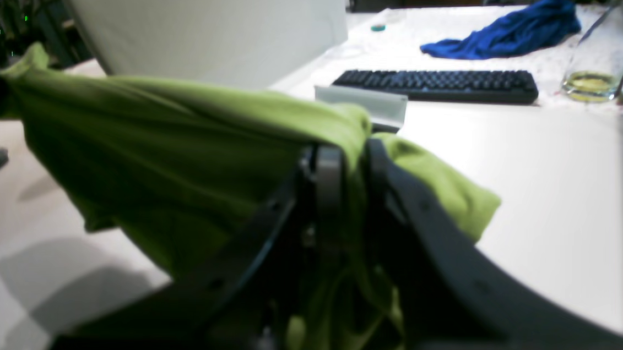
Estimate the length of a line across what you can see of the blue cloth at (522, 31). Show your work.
Real span ≈ 36.5 cm
Edge pixels: (454, 58), (575, 11)
Span in pixels = sqrt((575 - 454)^2 + (58 - 11)^2) = 130 px
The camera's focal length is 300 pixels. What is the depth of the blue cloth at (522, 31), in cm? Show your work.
Distance = focal length * real span / span in pixels = 300 * 36.5 / 130 = 84.2 cm
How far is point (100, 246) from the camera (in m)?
0.416
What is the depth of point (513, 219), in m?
0.369
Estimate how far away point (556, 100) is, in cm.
57.8
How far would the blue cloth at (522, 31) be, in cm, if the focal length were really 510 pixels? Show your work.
Distance = focal length * real span / span in pixels = 510 * 36.5 / 130 = 143.2 cm
